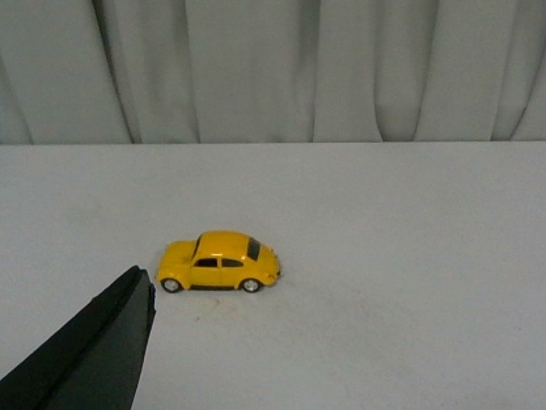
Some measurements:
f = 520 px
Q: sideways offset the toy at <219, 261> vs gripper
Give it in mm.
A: Should be 72 mm to the left.
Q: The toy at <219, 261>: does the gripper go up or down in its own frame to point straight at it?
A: You'd move down.
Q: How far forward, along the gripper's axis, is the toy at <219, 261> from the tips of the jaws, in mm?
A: That'd be 248 mm.
